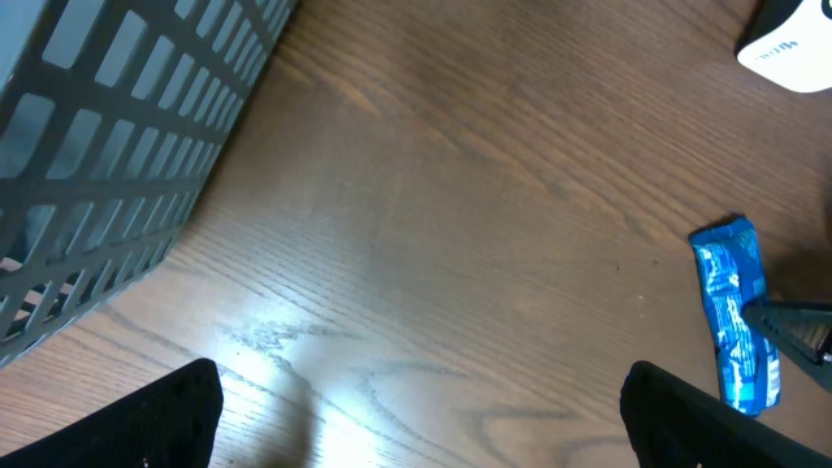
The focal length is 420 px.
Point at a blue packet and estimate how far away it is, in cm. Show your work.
Pixel: (726, 247)
Edges: (720, 225), (758, 413)
Size in pixels = √((758 - 720)² + (413 - 225)²) = 192 px
Real size ≈ 19.3 cm
Depth = focal length × real size / size in pixels = 420 × 19.3 / 192 = 42.2 cm
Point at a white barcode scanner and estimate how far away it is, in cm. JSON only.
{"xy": [787, 47], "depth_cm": 35.6}
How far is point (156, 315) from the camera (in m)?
0.353
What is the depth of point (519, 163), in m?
0.377
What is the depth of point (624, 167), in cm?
38.9
